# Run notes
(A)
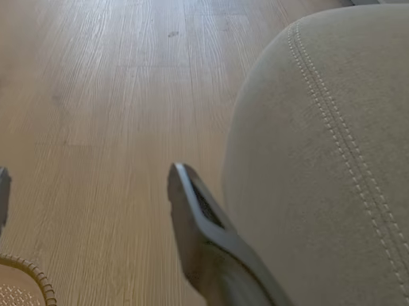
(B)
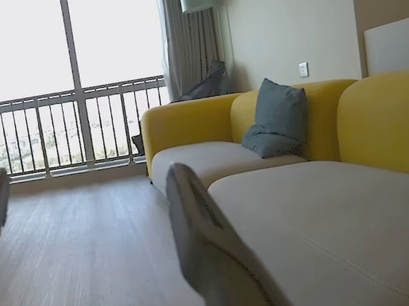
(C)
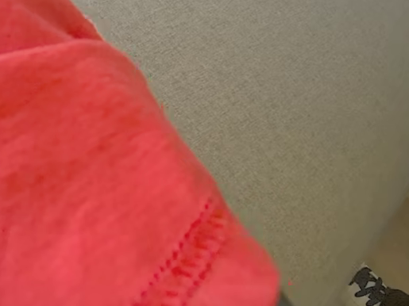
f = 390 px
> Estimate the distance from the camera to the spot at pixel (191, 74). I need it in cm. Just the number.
30.2
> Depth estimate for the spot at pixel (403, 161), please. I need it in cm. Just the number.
38.2
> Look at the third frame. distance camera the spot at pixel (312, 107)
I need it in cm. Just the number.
35.0
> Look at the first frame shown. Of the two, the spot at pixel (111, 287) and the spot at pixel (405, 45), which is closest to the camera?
spot at pixel (405, 45)
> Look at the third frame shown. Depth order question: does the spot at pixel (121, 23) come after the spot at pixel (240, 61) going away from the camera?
no
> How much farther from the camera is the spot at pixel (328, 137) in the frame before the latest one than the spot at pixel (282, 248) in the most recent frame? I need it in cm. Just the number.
153.0
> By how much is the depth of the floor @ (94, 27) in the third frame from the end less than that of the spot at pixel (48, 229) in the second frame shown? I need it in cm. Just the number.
123.9
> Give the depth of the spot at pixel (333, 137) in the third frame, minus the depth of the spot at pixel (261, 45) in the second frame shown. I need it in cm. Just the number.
-255.2
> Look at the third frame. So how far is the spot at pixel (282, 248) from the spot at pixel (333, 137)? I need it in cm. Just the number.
11.3
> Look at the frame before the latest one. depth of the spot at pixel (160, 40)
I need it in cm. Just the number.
356.8
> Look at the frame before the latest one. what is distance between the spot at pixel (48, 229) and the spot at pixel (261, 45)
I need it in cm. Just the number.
189.6
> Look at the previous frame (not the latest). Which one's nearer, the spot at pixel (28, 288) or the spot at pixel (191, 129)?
spot at pixel (28, 288)
